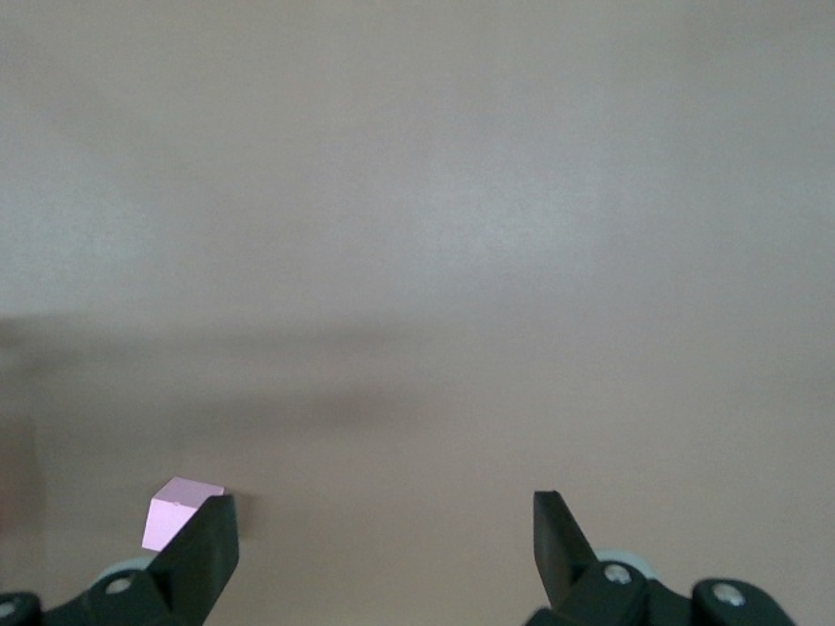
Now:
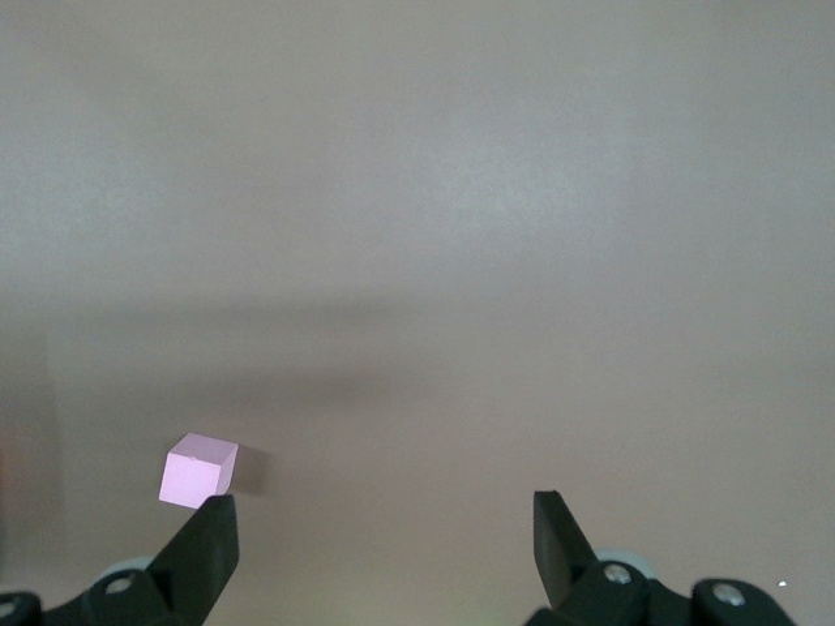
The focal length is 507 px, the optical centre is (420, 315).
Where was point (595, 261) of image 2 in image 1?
[583, 282]
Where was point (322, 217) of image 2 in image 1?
[305, 250]
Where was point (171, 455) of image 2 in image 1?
[155, 501]
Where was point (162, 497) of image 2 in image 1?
[145, 545]
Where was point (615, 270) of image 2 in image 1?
[604, 290]
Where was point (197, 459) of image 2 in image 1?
[181, 504]
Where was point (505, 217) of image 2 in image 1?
[489, 241]
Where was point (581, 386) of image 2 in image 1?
[577, 411]
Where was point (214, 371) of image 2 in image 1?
[201, 410]
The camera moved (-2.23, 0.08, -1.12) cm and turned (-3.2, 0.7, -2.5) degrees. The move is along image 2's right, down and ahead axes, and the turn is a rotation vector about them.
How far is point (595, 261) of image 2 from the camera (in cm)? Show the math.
Match in image 1: (583, 282)
Lens distortion: small
Without the rotation = (583, 282) rotated by (3.2, -0.7, 2.5) degrees = (579, 261)
Shift in x = 579 - 595 = -16 px
Pixels from centre = 579 - 420 = 159 px
Depth = (focal length × move right - pixels from centre × move ahead) / shift = (507 × (-2.23) - 159 × (-1.12)) / (-16) = (-1130.61 - (-178.08)) / (-16) = -952.53 / (-16) = 59.5 cm
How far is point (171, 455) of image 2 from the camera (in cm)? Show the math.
Match in image 1: (155, 501)
Lens distortion: small
Without the rotation = (155, 501) rotated by (3.2, -0.7, 2.5) degrees = (145, 459)
Shift in x = 145 - 171 = -26 px
Pixels from centre = 145 - 420 = -275 px
Depth = (focal length × move right - pixels from centre × move ahead) / shift = (507 × (-2.23) - (-275) × (-1.12)) / (-26) = (-1130.61 - 308) / (-26) = -1438.61 / (-26) = 55.3 cm
